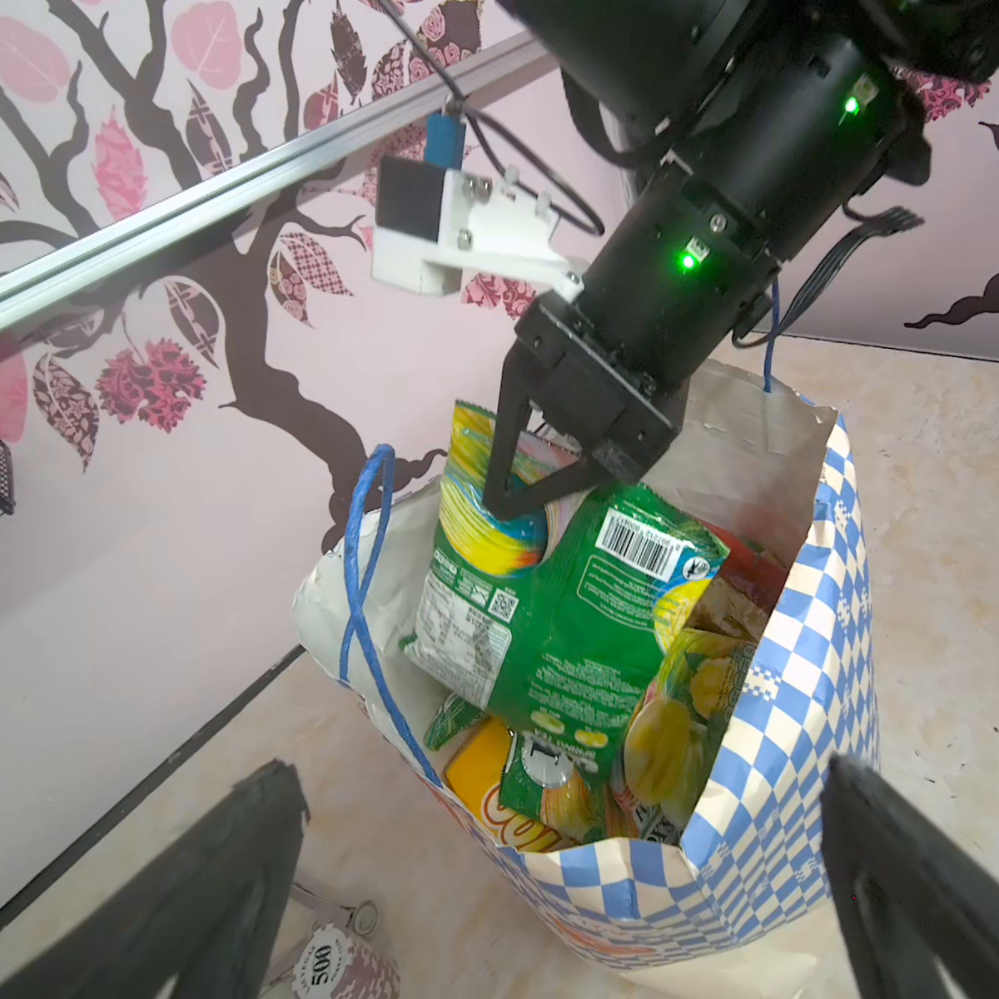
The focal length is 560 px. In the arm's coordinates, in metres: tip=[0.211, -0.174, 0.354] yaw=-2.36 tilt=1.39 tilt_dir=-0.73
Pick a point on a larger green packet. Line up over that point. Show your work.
Larger green packet: at (547, 626)
Going straight down, the gripper lands: below the image
Offset right in the image ≈ -0.041 m
Offset up in the image ≈ 0.131 m
Image right, in the arm's axes = (cos(yaw), sin(yaw)) = (cos(-2.36), sin(-2.36)) = (-0.710, -0.704)
Image up, in the arm's axes = (-sin(yaw), cos(yaw)) = (0.704, -0.710)
Move = offset right * image right + offset up * image up = -0.041 * (-0.710, -0.704) + 0.131 * (0.704, -0.710) = (0.121, -0.064) m
New position = tip + move = (0.211, -0.174) + (0.121, -0.064) = (0.332, -0.238) m
Length of the move = sqrt(0.121^2 + (-0.064)^2) = 0.137 m
Lined up already (within 0.02 m)? 0.137 >= 0.02, so no
